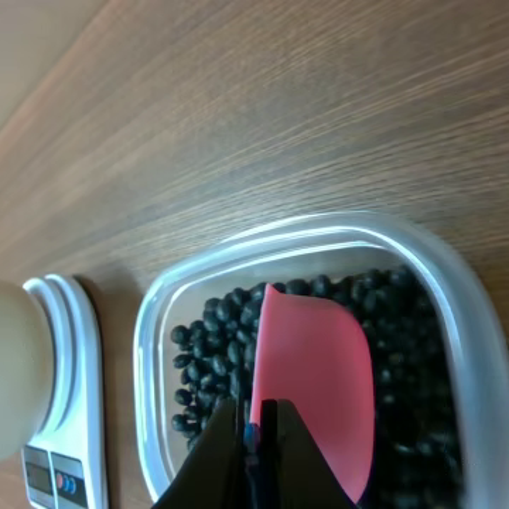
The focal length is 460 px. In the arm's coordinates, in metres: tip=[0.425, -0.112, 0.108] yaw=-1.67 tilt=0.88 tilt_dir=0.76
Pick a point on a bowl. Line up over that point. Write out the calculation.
Bowl: pixel (337, 245)
Where the gripper would land: (429, 373)
Offset right in the image ≈ -0.015 m
Offset up in the image ≈ 0.043 m
Image right, in the arm's axes = (cos(yaw), sin(yaw)) = (cos(-1.67), sin(-1.67)) = (-0.099, -0.995)
Image up, in the arm's axes = (-sin(yaw), cos(yaw)) = (0.995, -0.099)
Move = offset right × image right + offset up × image up = -0.015 × (-0.099, -0.995) + 0.043 × (0.995, -0.099) = (0.044, 0.011) m
Target = tip + move = (0.425, -0.112) + (0.044, 0.011) = (0.469, -0.101) m
Distance to move = √(0.044² + 0.011²) = 0.045 m
Lined up to begin with (within 0.02 m)? 0.045 ≥ 0.02, so no
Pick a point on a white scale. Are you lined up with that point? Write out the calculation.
White scale: pixel (62, 454)
Where the gripper would land: (429, 373)
Offset right in the image ≈ -0.331 m
Offset up in the image ≈ -0.109 m
Image right, in the arm's axes = (cos(yaw), sin(yaw)) = (cos(-1.67), sin(-1.67)) = (-0.099, -0.995)
Image up, in the arm's axes = (-sin(yaw), cos(yaw)) = (0.995, -0.099)
Move = offset right × image right + offset up × image up = -0.331 × (-0.099, -0.995) + (-0.109) × (0.995, -0.099) = (-0.076, 0.340) m
Target = tip + move = (0.425, -0.112) + (-0.076, 0.340) = (0.349, 0.228) m
Distance to move = √((-0.076)² + 0.340²) = 0.348 m
Lined up (within 0.02 m)? 0.348 ≥ 0.02, so no
